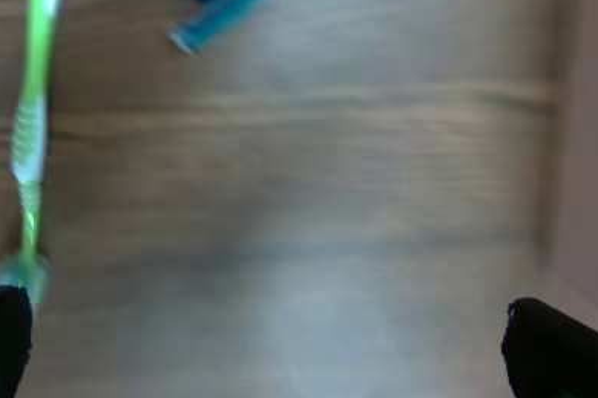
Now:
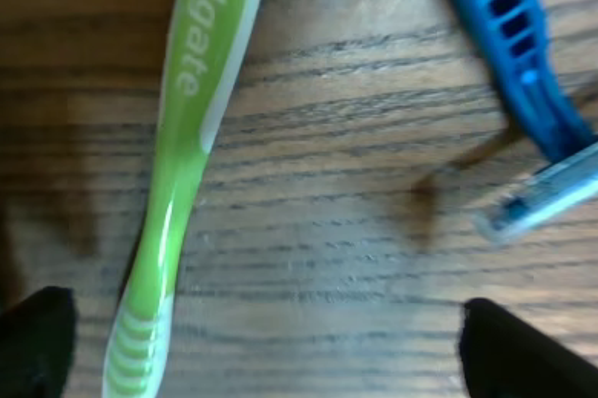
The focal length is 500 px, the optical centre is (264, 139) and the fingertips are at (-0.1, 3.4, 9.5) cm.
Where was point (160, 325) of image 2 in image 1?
[37, 110]
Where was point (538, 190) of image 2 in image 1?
[203, 21]
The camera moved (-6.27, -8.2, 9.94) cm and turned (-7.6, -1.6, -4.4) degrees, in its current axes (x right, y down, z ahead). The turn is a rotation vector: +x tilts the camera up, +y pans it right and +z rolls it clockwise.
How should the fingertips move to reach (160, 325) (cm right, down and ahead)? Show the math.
Same point in image 1: (37, 110)
Lens distortion: small
With the camera's turn undone = (37, 110) rotated by (7.6, 1.6, 4.4) degrees = (55, 26)
Shift in y = 26 - 325 = -299 px
Pixels from centre = 26 - 139 = -113 px
Depth = (focal length * move down - pixels from centre * move ahead) / shift = (500 * (-8.2) - (-113) * 9.94) / (-299) = (-4100 - (-1123.22)) / (-299) = -2976.78 / (-299) = 10.0 cm
Right of the camera = (x - centre x) * depth / focal length = (160 - 264) * 10.0 / 500 = -2.1 cm
Down from the camera = (y - centre y) * depth / focal length = (325 - 139) * 10.0 / 500 = 3.7 cm
From the fingertips = (right, down, depth) - fingertips = (-2.1, 3.7, 10.0) - (-0.1, 3.4, 9.5) = (-2.0, 0.3, 0.5) cm
Would closing now pinch that exact spot? yes
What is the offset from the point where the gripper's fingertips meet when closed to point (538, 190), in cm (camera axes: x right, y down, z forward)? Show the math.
Same point in image 1: (203, 21)
Lens distortion: small
With the camera's turn undone = (203, 21) rotated by (7.6, 1.6, 4.4) degrees = (227, -55)
Shift in x = 227 - 538 = -311 px
Pixels from centre = 227 - 264 = -37 px
Depth = (focal length * move right - pixels from centre * move ahead) / shift = (500 * (-6.27) - (-37) * 9.94) / (-311) = (-3135 - (-367.78)) / (-311) = -2767.22 / (-311) = 8.9 cm
Right of the camera = (x - centre x) * depth / focal length = (538 - 264) * 8.9 / 500 = 4.9 cm
Down from the camera = (y - centre y) * depth / focal length = (190 - 139) * 8.9 / 500 = 0.9 cm
From the fingertips = (right, down, depth) - fingertips = (4.9, 0.9, 8.9) - (-0.1, 3.4, 9.5) = (5.0, -2.5, -0.6) cm
Would closing now pinch that exact spot? no
